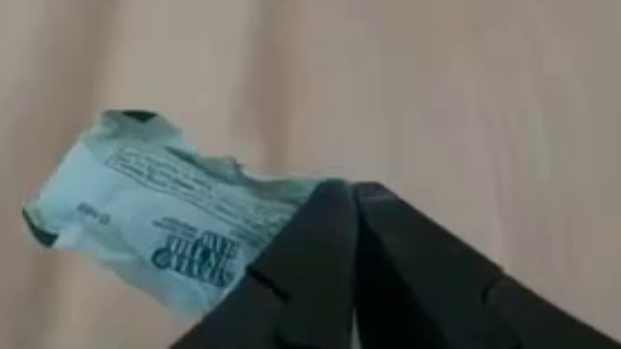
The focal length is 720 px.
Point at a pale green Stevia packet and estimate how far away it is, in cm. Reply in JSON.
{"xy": [155, 206], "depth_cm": 11.1}
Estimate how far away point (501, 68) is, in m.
0.18
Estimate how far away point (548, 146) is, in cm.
16.6
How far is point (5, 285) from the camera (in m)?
0.16
